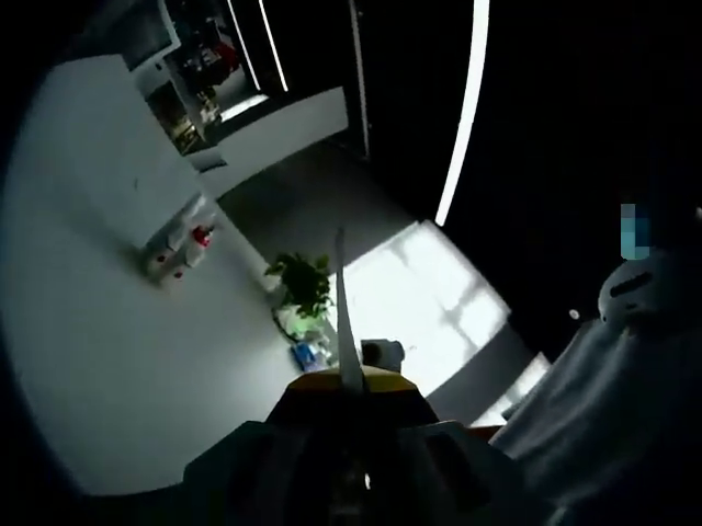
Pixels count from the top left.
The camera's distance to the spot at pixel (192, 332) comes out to 0.35 m.
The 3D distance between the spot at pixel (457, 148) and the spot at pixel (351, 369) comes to 2.03 m.
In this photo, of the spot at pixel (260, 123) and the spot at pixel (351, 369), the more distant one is the spot at pixel (260, 123).
